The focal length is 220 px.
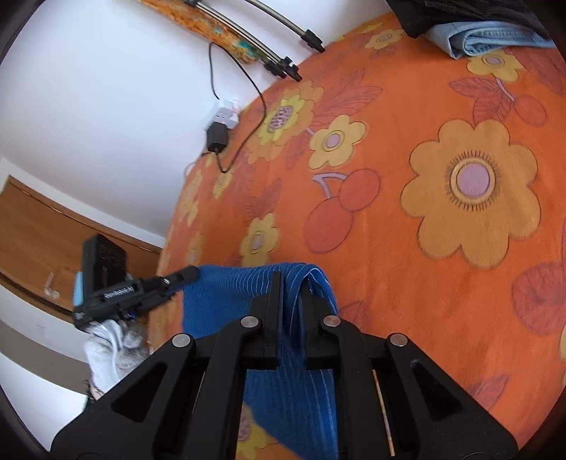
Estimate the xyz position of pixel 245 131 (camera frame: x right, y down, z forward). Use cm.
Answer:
(-7.8, -18.8, 41.0)

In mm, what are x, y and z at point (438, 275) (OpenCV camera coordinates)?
(85, 29, 96)

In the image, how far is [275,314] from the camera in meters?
0.083

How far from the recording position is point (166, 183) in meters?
0.881

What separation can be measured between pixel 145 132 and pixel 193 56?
1.182 ft

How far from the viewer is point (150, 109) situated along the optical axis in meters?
0.491

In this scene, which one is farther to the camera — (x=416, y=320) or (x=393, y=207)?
(x=393, y=207)

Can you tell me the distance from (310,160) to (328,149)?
2.3cm

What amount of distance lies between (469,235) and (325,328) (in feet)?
0.311

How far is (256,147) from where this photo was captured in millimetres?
334

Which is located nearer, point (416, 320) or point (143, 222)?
point (416, 320)

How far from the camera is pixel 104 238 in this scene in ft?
0.700

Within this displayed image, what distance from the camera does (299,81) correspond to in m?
0.322

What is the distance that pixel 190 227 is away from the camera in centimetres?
45.8

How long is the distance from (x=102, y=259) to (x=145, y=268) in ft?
5.390

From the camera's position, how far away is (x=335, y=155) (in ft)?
0.630

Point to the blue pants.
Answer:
(226, 301)

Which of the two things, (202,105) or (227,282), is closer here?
(227,282)
